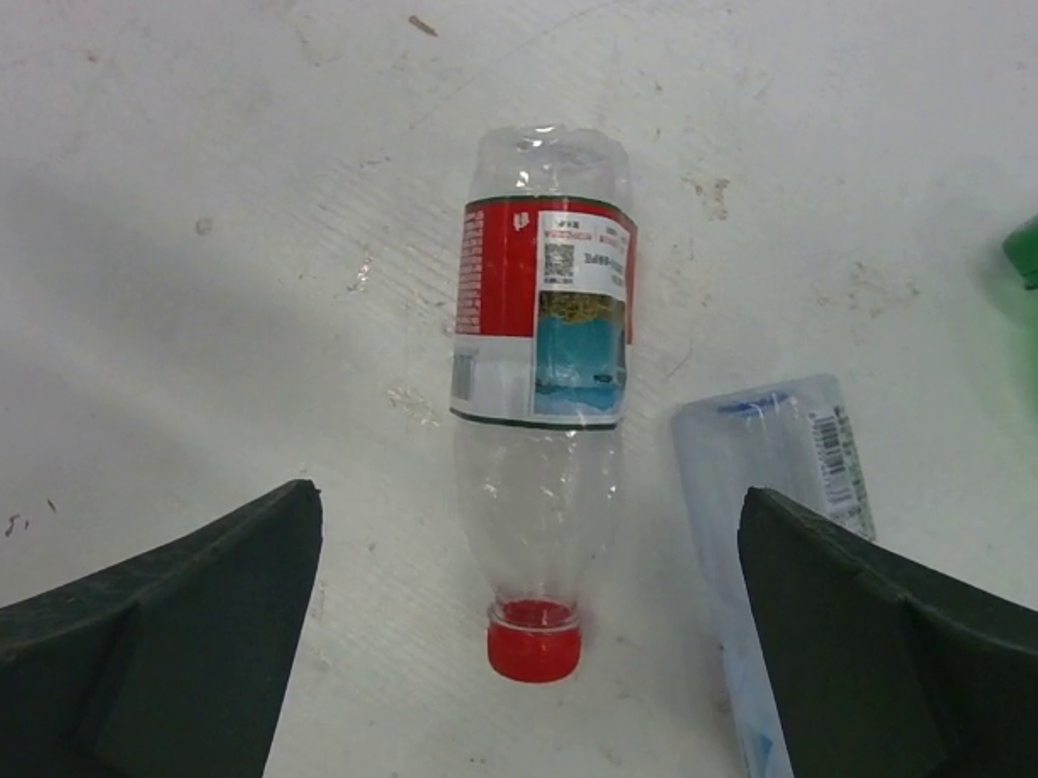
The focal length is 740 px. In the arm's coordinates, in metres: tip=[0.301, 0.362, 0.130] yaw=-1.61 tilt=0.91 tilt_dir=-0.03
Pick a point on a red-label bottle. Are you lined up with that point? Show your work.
Red-label bottle: at (541, 383)
Where the gripper would land, going straight down: (534, 470)
Offset right in the image ≈ 0.002 m
Offset up in the image ≈ 0.028 m
Image right, in the arm's axes = (cos(yaw), sin(yaw)) = (cos(-1.61), sin(-1.61)) = (-0.039, -0.999)
Image up, in the arm's axes = (-sin(yaw), cos(yaw)) = (0.999, -0.039)
Move = offset right × image right + offset up × image up = 0.002 × (-0.039, -0.999) + 0.028 × (0.999, -0.039) = (0.028, -0.003) m
Target = tip + move = (0.301, 0.362) + (0.028, -0.003) = (0.329, 0.359) m
Distance to move = √(0.028² + (-0.003)²) = 0.028 m
Lined up (within 0.02 m)? 0.028 ≥ 0.02, so no
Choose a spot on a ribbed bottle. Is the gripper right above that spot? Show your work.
Ribbed bottle: at (744, 451)
Where the gripper would land, going straight down: (534, 470)
Offset right in the image ≈ 0.068 m
Offset up in the image ≈ 0.009 m
Image right, in the arm's axes = (cos(yaw), sin(yaw)) = (cos(-1.61), sin(-1.61)) = (-0.039, -0.999)
Image up, in the arm's axes = (-sin(yaw), cos(yaw)) = (0.999, -0.039)
Move = offset right × image right + offset up × image up = 0.068 × (-0.039, -0.999) + 0.009 × (0.999, -0.039) = (0.006, -0.068) m
Target = tip + move = (0.301, 0.362) + (0.006, -0.068) = (0.307, 0.294) m
Distance to move = √(0.006² + (-0.068)²) = 0.068 m
Lined up (within 0.02 m)? 0.068 ≥ 0.02, so no
